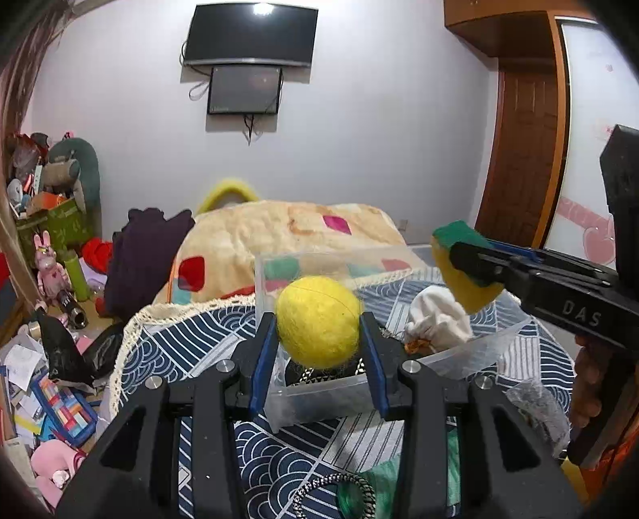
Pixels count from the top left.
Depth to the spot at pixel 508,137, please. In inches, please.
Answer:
61.0 inches.
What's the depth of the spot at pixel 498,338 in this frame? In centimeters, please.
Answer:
17.1 centimeters.
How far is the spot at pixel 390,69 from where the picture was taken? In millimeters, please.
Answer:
1283 millimeters.
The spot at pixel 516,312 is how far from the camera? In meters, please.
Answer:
0.198 meters.
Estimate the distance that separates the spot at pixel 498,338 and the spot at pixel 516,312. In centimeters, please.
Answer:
5.8 centimeters.
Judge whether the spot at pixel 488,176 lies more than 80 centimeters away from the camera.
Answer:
Yes.
